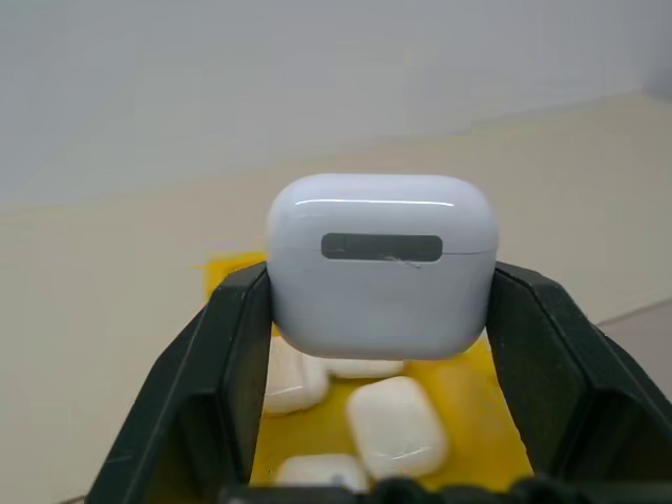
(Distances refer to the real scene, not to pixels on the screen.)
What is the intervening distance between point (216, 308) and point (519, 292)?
5.7cm

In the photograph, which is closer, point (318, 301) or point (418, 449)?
point (318, 301)

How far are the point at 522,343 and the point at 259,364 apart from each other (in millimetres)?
50

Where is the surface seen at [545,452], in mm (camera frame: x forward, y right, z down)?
(68, 35, 33)

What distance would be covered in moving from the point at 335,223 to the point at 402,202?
0.045 feet

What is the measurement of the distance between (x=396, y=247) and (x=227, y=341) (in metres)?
0.037

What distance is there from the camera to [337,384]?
0.734ft

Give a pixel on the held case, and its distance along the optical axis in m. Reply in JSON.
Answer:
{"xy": [380, 263], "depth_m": 0.083}

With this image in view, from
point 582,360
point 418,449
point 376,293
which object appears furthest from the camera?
point 418,449

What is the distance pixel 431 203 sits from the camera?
8.0cm

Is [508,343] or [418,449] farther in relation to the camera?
[418,449]

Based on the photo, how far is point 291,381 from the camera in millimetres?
206

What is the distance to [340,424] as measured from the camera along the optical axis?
8.16 inches

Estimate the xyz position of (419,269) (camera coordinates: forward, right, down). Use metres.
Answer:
(0.083, 0.017, 0.003)

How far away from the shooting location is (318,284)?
0.085 m

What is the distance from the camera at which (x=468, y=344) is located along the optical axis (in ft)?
0.295

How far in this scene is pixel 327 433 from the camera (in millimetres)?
204

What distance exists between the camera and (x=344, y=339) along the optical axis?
8.9 cm

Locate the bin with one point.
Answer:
(483, 389)
